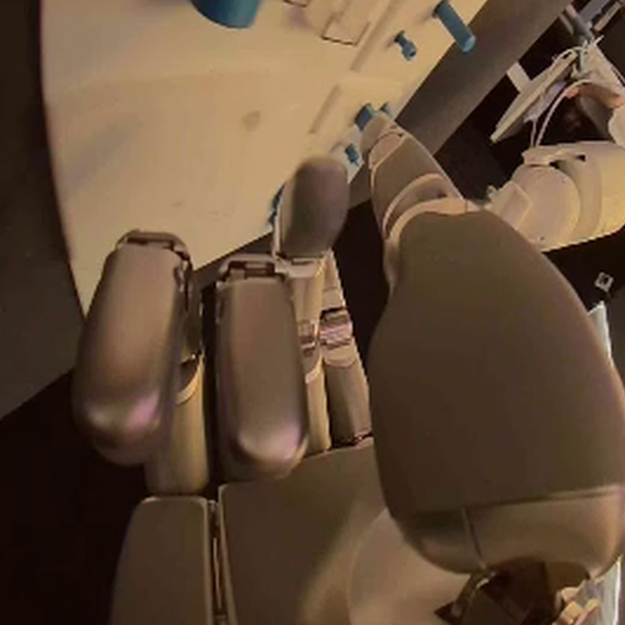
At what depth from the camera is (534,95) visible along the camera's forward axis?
3.786 feet

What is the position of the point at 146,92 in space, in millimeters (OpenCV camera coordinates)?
(-90, -86, 138)

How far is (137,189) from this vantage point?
19.1 centimetres

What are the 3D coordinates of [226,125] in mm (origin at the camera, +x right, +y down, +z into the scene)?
(-63, -101, 202)

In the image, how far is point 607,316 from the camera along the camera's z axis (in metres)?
2.128

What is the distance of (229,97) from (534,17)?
0.550m

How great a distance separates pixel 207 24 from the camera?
5.01 inches

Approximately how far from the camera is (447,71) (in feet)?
1.173

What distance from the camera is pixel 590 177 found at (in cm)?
26.5

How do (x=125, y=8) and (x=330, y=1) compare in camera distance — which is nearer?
(x=125, y=8)

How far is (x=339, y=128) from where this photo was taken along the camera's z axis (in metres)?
0.298

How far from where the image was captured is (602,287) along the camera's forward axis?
2219mm

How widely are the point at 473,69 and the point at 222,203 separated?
17.08 inches

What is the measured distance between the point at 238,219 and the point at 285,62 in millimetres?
166

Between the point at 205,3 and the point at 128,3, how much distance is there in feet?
0.114

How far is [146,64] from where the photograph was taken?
0.125 metres

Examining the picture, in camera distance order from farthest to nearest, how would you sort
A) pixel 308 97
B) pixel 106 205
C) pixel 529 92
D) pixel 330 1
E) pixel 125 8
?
pixel 529 92
pixel 308 97
pixel 106 205
pixel 330 1
pixel 125 8

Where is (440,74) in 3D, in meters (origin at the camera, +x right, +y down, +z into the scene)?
(0.166, -0.259, 0.350)

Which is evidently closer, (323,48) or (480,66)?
(323,48)

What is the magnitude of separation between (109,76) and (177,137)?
6.4 centimetres

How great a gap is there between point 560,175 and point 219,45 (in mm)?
370

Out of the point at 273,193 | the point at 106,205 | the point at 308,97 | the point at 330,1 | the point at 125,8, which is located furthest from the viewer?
the point at 273,193

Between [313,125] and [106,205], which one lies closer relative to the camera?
[106,205]
